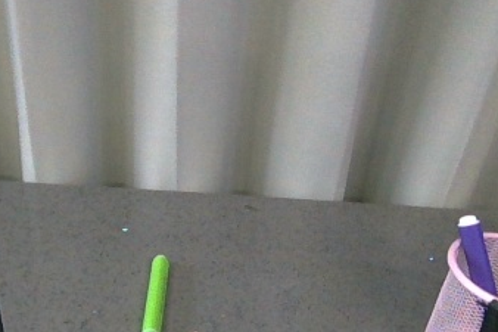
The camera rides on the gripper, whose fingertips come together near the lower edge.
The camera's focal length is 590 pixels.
| fingertips to the purple pen at x=470, y=227 | 0.387 m |
